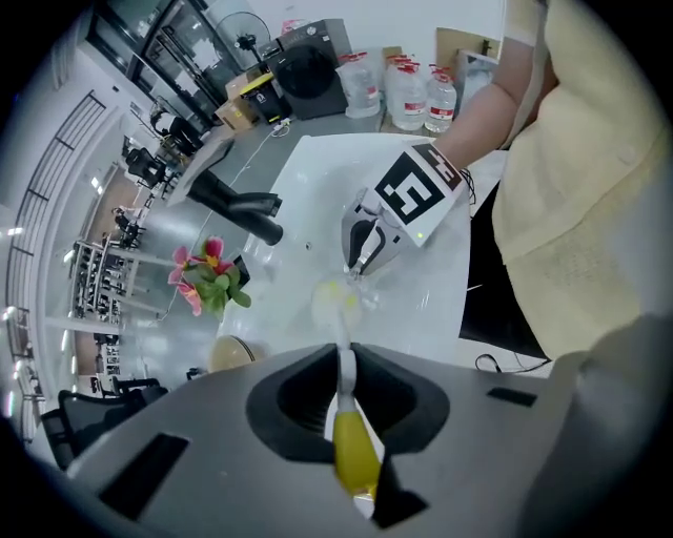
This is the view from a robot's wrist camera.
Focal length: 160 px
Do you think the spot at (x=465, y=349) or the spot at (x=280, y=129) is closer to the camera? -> The spot at (x=465, y=349).
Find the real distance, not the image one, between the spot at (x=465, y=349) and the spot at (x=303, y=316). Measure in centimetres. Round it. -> 93cm.
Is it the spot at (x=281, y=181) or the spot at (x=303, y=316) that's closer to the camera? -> The spot at (x=303, y=316).
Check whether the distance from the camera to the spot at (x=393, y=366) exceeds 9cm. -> No.
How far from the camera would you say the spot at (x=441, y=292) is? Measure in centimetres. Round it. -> 20cm.
